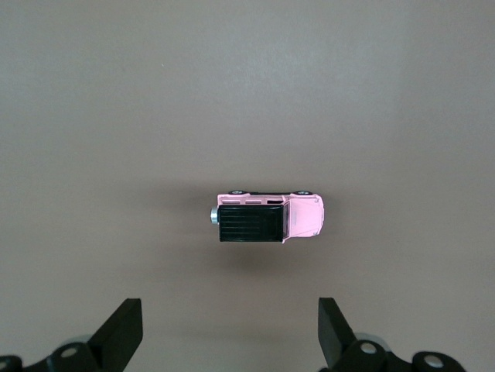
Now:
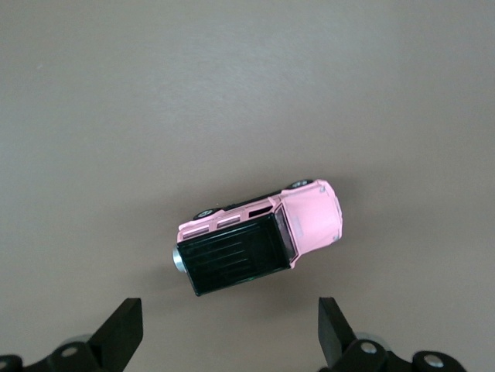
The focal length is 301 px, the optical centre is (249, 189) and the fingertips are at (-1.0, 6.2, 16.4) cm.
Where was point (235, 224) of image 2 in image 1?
[257, 205]
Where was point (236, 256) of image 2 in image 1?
[252, 224]
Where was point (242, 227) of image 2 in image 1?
[261, 208]
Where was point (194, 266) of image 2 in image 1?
[225, 222]
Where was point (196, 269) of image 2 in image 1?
[225, 224]
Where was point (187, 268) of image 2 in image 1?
[220, 222]
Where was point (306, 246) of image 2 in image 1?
[295, 233]
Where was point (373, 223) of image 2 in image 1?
[342, 231]
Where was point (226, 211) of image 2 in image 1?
[251, 195]
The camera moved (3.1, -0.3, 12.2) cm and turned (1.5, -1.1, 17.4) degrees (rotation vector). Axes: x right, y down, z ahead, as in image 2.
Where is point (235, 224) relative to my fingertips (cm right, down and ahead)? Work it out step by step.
Same point in image 1: (257, 205)
Lens distortion: small
Corrected for the turn = (257, 205) rotated by (-1.5, 1.1, -17.4) degrees = (268, 209)
Shift in x = 268 − 235 = 33 px
Pixels from centre = 268 − 249 = 19 px
Depth = (focal length × move right − pixels from centre × move ahead) / shift = (301 × 3.1 − 19 × 12.2) / 33 = (933.1 − 231.8) / 33 = 701.3 / 33 = 21.3 cm
Right of the camera = (x − centre x) × depth / focal length = (235 − 249) × 21.3 / 301 = -1.0 cm
Down from the camera = (y − centre y) × depth / focal length = (224 − 189) × 21.3 / 301 = 2.5 cm
From the fingertips = (right, down, depth) − fingertips = (-1.0, 2.5, 21.3) − (-1.0, 6.2, 16.4) = (0.0, -3.7, 4.9) cm
Would the fingertips close on that exact spot? no
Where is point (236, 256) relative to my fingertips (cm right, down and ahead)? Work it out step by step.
Same point in image 1: (252, 224)
Lens distortion: small
Corrected for the turn = (252, 224) rotated by (-1.5, 1.1, -17.4) degrees = (269, 229)
Shift in x = 269 − 236 = 33 px
Pixels from centre = 269 − 249 = 20 px
Depth = (focal length × move right − pixels from centre × move ahead) / shift = (301 × 3.1 − 20 × 12.2) / 33 = (933.1 − 244) / 33 = 689.1 / 33 = 20.9 cm
Right of the camera = (x − centre x) × depth / focal length = (236 − 249) × 20.9 / 301 = -0.9 cm
Down from the camera = (y − centre y) × depth / focal length = (256 − 189) × 20.9 / 301 = 4.7 cm
From the fingertips = (right, down, depth) − fingertips = (-0.9, 4.7, 20.9) − (-1.0, 6.2, 16.4) = (0.1, -1.5, 4.5) cm
Would the fingertips close on that exact spot? no
